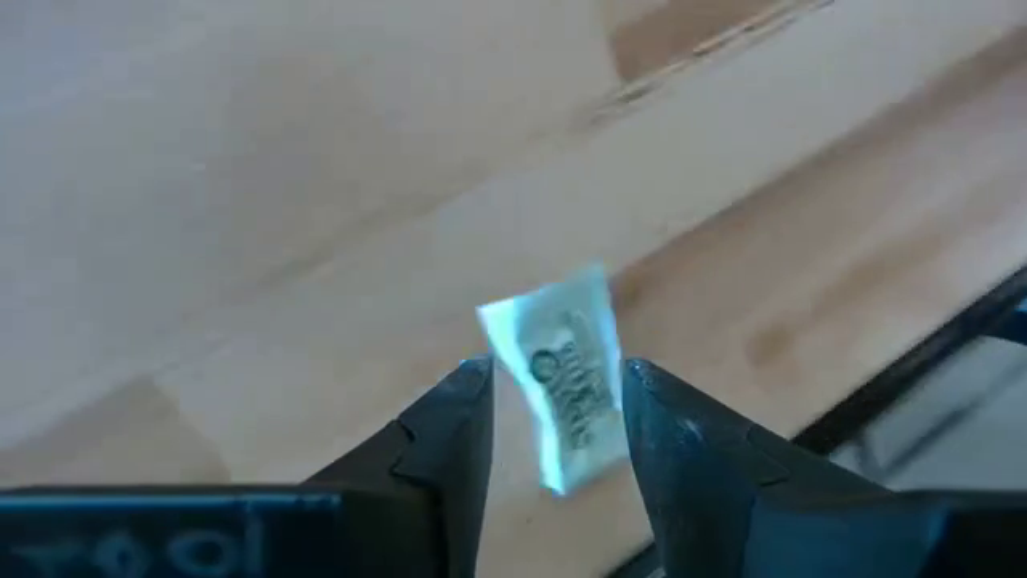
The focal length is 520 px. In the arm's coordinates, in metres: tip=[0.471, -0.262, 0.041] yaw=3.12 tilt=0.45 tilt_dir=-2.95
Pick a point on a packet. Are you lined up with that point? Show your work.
Packet: at (551, 328)
Where the gripper would land: (512, 344)
Offset right in the image: about 0.012 m
Offset up in the image: about 0.002 m
Image right, in the arm's axes = (cos(yaw), sin(yaw)) = (cos(3.12), sin(3.12)) = (-1.000, 0.022)
Image up, in the arm's axes = (-sin(yaw), cos(yaw)) = (-0.022, -1.000)
Move = offset right * image right + offset up * image up = 0.012 * (-1.000, 0.022) + 0.002 * (-0.022, -1.000) = (-0.012, -0.002) m
New position = tip + move = (0.471, -0.262) + (-0.012, -0.002) = (0.459, -0.264) m
Length of the move = sqrt((-0.012)^2 + (-0.002)^2) = 0.012 m
Lined up (within 0.02 m)? 0.012 < 0.02, so yes
